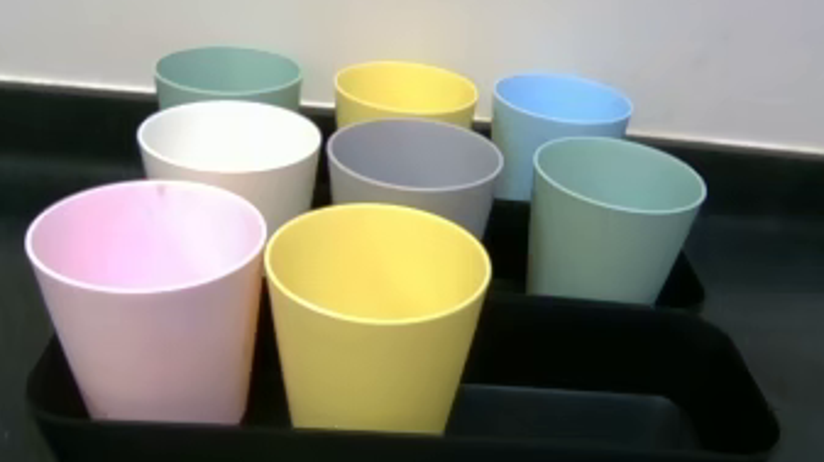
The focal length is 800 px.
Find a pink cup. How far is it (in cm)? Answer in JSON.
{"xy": [143, 245], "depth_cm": 30.4}
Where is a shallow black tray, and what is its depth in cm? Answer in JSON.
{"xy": [539, 451], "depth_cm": 27.6}
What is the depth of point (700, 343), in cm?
35.0
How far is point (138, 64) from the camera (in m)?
0.494
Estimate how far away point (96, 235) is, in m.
0.288
